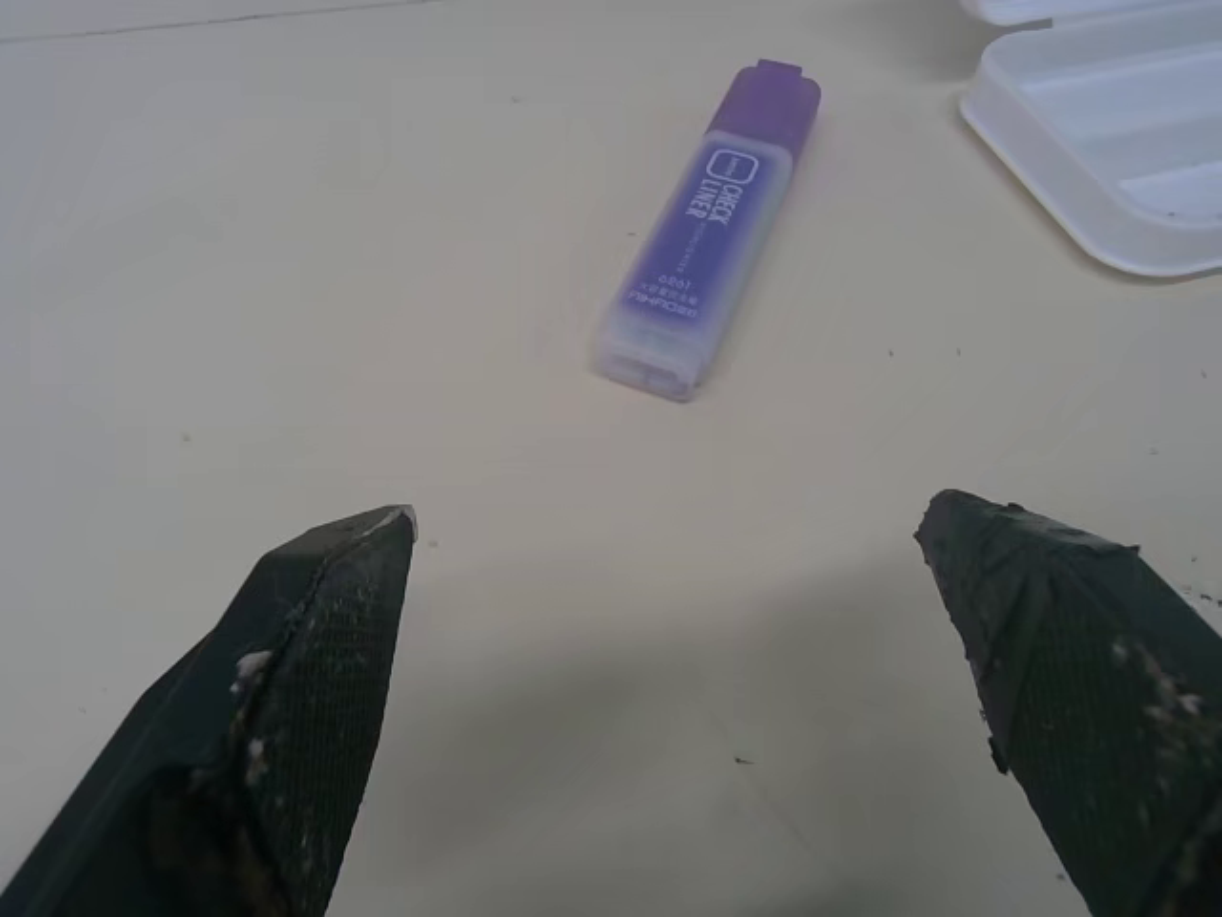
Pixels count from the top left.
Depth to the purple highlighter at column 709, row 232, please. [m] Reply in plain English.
The purple highlighter at column 709, row 232 appears at a camera distance of 0.176 metres.
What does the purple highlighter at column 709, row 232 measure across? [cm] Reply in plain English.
The width of the purple highlighter at column 709, row 232 is 2.5 centimetres.
